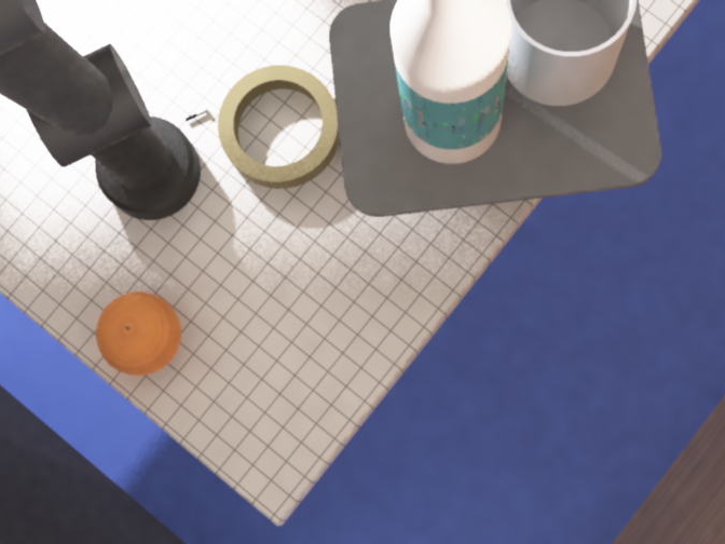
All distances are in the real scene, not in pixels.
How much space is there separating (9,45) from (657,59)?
1520mm

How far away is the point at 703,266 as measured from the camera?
1.88 metres

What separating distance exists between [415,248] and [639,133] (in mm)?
212

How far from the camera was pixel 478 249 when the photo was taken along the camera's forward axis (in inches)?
40.15

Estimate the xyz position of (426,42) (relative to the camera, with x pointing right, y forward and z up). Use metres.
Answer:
(0.039, 0.729, 0.138)

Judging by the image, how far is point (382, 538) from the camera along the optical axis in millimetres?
1846

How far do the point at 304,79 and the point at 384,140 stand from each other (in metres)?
0.13

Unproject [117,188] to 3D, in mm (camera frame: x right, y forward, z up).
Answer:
(-206, 1018, 70)

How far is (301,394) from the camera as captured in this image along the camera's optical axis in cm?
101.0

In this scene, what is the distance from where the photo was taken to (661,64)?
194.2 cm

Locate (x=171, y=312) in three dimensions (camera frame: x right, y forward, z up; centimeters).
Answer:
(-15.6, 98.8, -3.3)

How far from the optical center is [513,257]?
75.02 inches

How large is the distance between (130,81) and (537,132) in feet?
1.02

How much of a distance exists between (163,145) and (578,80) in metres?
0.34

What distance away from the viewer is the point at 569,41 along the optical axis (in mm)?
942

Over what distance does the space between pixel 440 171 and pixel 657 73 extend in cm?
111.1

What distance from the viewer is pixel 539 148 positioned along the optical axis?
0.93 meters

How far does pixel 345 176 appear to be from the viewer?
0.94 m
